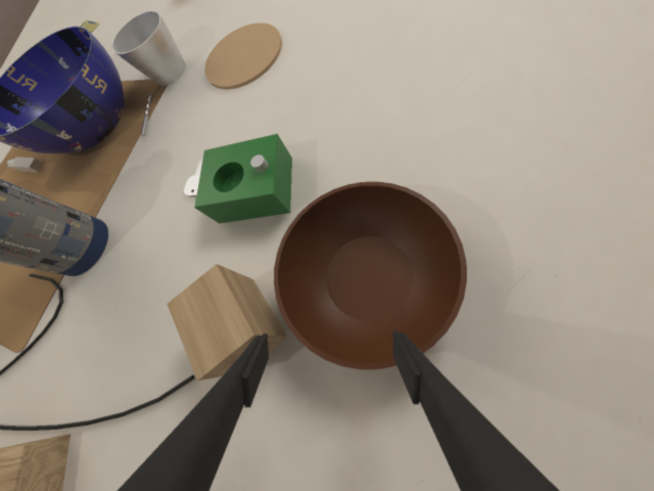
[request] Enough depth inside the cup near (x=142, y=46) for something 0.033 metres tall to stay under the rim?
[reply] Yes
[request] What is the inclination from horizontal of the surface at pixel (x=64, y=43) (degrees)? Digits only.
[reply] 84
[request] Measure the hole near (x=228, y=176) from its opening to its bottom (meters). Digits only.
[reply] 0.013
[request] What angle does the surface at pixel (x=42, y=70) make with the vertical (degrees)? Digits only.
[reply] 13
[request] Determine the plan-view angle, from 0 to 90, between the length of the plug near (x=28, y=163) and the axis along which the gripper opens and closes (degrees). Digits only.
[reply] 14
